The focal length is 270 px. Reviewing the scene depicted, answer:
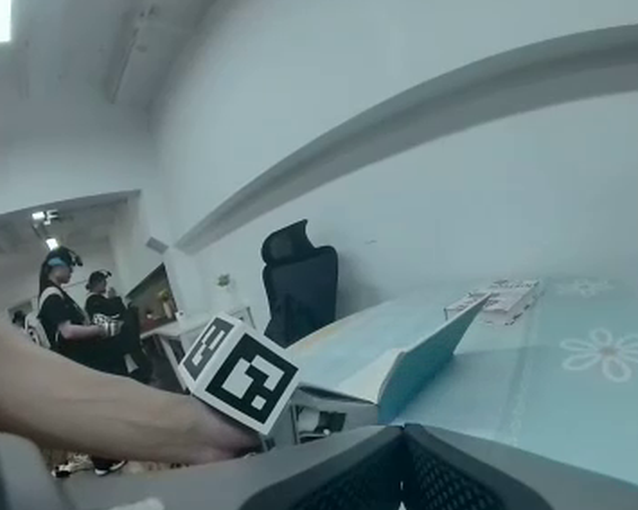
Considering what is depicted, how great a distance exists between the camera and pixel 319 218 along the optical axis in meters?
1.487

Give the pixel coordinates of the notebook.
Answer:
(416, 352)

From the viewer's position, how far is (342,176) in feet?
4.378

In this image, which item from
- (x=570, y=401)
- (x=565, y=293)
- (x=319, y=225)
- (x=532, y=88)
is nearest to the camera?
(x=570, y=401)

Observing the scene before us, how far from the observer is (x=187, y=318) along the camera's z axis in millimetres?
2364

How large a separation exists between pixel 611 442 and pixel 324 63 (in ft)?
4.762

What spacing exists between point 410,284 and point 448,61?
883 mm

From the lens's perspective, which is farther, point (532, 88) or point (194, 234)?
point (194, 234)

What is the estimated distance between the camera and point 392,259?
1201 mm

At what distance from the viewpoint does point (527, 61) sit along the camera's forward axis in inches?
25.53

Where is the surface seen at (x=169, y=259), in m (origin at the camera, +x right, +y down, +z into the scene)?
(-1.542, 0.014, 2.843)

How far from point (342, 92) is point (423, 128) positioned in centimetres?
36.1

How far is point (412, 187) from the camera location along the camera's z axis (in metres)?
1.081

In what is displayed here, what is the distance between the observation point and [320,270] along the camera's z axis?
4.023 ft

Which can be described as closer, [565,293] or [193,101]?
[565,293]

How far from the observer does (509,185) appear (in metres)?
0.801

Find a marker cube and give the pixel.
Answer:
(243, 372)

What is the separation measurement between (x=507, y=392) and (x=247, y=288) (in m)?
2.036

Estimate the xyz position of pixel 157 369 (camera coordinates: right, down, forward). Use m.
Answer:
(-2.028, 1.276, 3.105)
